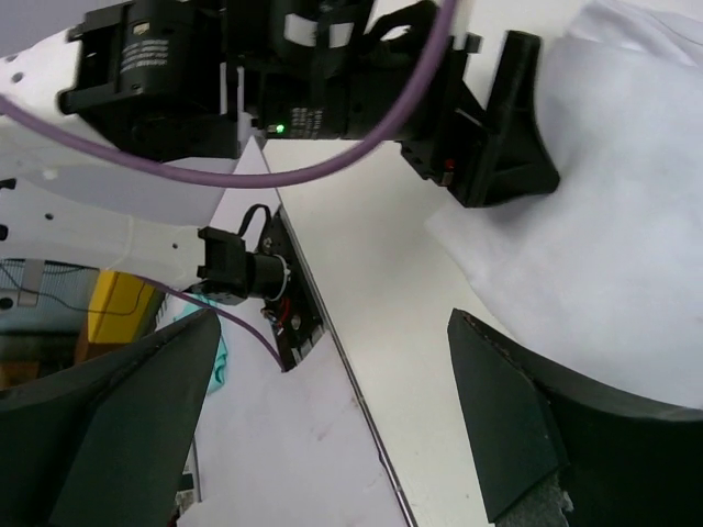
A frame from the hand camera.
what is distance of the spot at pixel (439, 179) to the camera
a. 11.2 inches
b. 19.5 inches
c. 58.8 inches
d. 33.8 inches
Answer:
a
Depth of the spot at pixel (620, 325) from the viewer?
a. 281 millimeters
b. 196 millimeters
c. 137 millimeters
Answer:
a
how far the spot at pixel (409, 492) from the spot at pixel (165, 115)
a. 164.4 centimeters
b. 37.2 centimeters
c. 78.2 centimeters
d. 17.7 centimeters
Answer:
b
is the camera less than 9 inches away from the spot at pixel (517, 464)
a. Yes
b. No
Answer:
a
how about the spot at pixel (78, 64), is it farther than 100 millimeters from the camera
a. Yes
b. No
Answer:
a
